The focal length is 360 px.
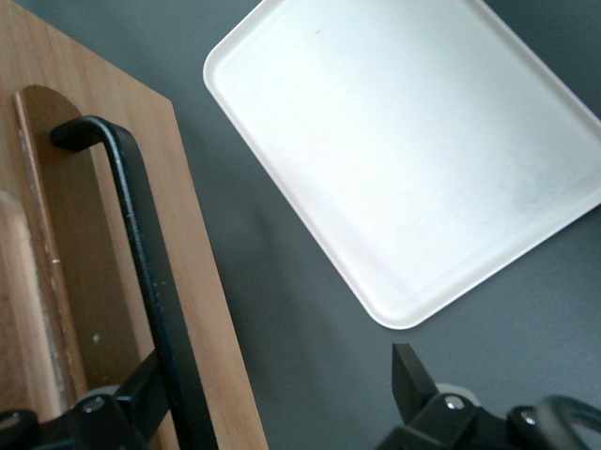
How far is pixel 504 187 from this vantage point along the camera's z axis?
34.8 centimetres

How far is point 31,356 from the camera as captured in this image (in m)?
0.131

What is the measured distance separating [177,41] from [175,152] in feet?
0.889

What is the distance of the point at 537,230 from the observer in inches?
13.34

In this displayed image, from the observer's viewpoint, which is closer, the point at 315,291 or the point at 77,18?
the point at 315,291

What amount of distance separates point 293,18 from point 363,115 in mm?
143

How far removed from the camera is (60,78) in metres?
0.177

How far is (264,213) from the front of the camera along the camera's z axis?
41.6 cm

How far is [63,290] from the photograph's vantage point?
13.7cm

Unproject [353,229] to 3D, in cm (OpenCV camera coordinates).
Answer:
(5.2, 0.4, 38.7)

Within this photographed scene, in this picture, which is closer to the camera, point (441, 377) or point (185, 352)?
point (185, 352)

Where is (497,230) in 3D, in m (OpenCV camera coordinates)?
(0.187, 0.004, 0.349)

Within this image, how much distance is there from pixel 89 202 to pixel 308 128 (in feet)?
0.911

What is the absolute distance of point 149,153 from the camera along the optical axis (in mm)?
226

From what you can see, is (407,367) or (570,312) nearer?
(407,367)

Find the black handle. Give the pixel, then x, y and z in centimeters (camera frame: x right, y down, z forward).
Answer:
[151, 272], at (-5.4, 1.7, 12.8)

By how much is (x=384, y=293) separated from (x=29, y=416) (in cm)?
32.4

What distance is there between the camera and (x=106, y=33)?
48.0 cm
